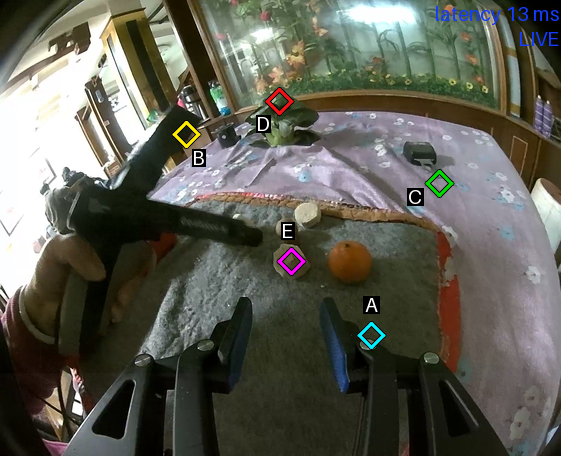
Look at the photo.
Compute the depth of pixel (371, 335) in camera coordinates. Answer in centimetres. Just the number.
13.6
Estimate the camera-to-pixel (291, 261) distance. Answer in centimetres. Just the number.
17.5
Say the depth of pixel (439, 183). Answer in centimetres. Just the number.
22.7
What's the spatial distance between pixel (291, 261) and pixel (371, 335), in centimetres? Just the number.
8.5
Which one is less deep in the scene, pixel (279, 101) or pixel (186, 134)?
pixel (186, 134)
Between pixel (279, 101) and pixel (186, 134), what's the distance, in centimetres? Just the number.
31.1
